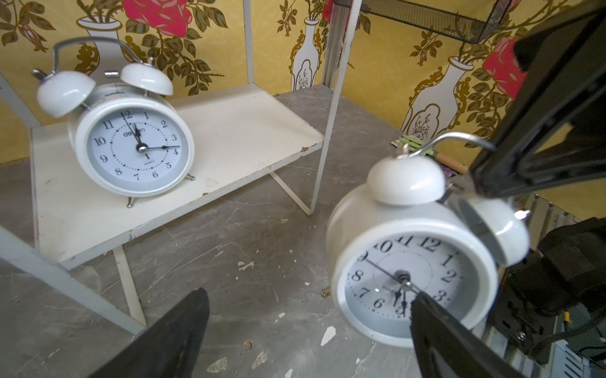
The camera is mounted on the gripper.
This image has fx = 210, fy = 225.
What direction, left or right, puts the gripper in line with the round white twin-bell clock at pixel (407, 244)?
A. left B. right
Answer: B
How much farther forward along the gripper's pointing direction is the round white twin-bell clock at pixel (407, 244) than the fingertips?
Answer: 2.0 cm.
